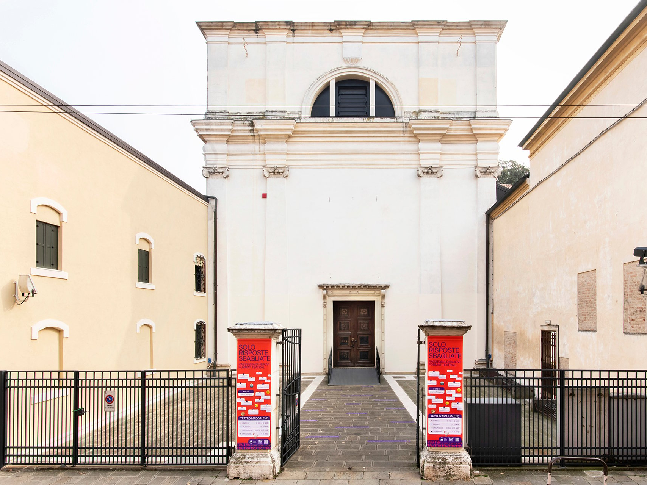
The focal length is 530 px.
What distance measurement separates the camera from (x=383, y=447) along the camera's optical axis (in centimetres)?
993

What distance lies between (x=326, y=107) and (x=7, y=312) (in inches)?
590

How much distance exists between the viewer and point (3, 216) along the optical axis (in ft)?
31.3

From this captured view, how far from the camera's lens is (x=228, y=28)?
21.1 metres

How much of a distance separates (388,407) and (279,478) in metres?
6.14

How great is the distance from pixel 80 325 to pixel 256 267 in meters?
9.38

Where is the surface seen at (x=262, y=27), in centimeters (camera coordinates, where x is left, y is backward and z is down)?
(240, -2114, -853)

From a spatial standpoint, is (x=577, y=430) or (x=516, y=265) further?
(x=516, y=265)

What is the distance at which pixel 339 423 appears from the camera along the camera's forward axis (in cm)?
1202

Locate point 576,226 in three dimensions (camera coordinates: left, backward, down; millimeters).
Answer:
(-5518, -11530, -360)

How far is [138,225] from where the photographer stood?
14363 millimetres

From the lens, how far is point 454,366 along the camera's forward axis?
837 cm

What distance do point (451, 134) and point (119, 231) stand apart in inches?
510

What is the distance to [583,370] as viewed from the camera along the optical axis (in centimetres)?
909

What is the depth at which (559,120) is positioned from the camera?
12575mm

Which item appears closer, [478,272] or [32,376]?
[32,376]

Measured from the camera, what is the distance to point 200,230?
19.5m

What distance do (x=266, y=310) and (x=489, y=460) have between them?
41.7 ft

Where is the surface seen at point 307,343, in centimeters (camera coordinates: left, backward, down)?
(59, -2036, 386)

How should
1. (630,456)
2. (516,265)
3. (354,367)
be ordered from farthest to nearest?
(354,367) → (516,265) → (630,456)

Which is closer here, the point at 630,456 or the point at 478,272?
the point at 630,456

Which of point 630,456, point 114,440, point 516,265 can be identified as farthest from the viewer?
point 516,265

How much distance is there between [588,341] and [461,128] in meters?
11.6
